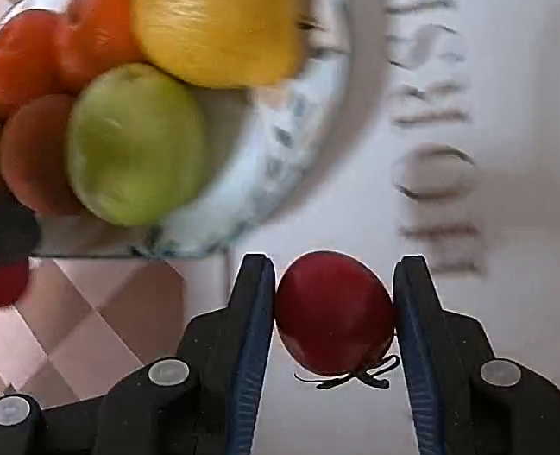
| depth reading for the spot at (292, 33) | 18.2cm. |
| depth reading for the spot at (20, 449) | 6.5cm. |
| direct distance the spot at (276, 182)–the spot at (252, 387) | 10.7cm. |
